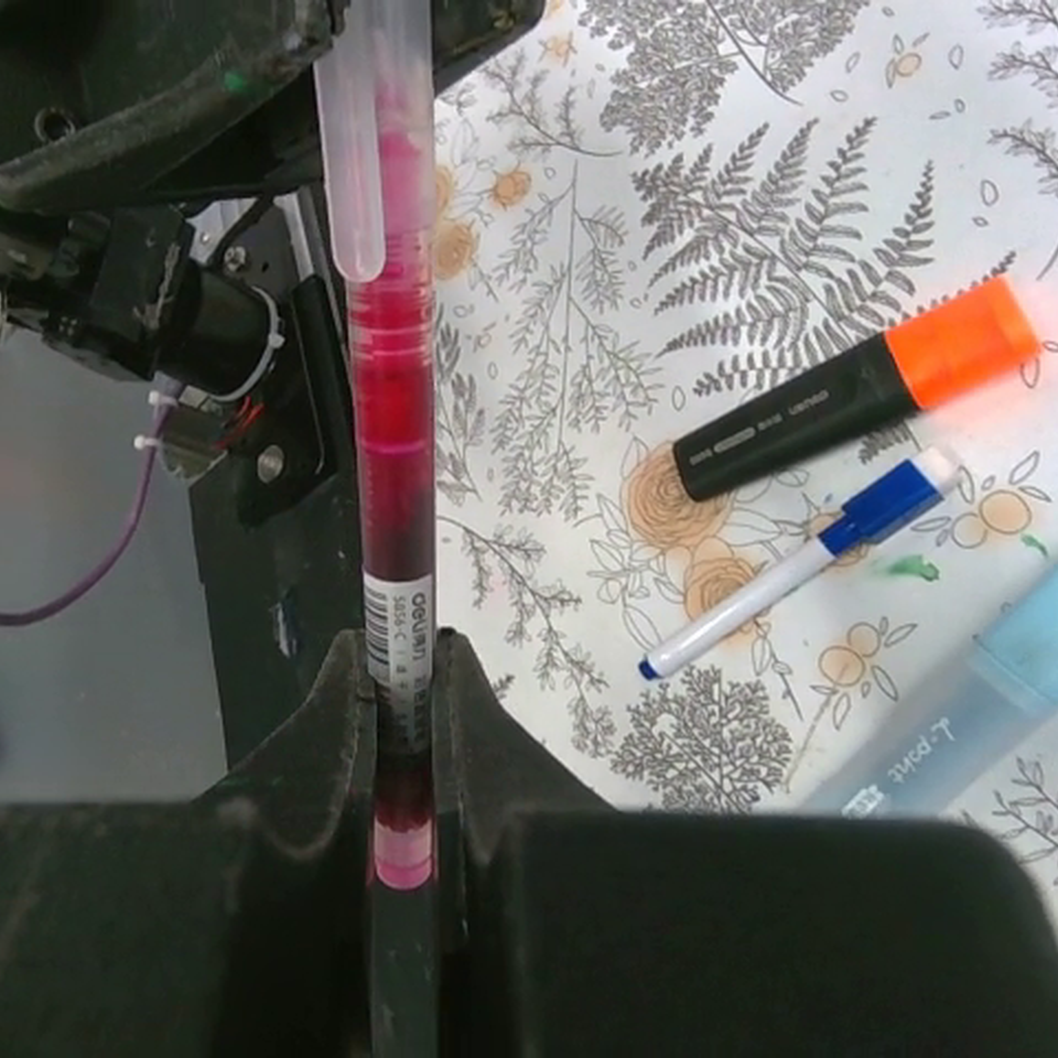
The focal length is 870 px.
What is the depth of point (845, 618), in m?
0.26
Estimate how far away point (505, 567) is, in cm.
34.5
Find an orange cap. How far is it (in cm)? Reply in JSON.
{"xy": [970, 340], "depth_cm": 23.8}
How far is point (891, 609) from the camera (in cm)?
25.0
